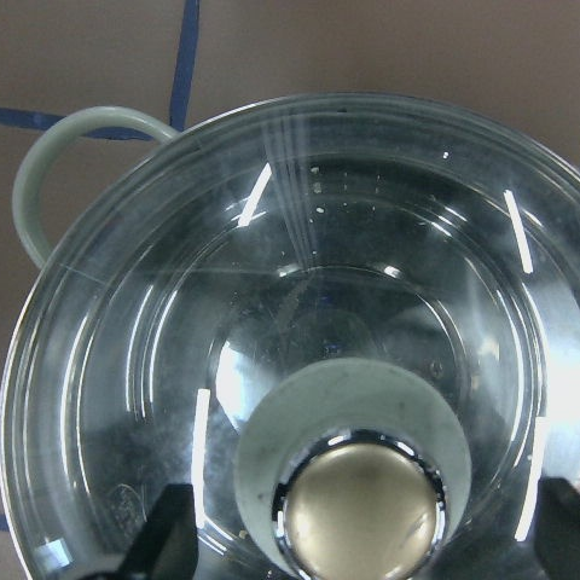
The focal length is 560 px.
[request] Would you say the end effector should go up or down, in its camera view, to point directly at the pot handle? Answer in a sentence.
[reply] Go up.
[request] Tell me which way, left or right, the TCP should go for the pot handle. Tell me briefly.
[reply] From what I can see, left.
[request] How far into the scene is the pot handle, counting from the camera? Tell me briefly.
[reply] Estimated at 20.6 centimeters.
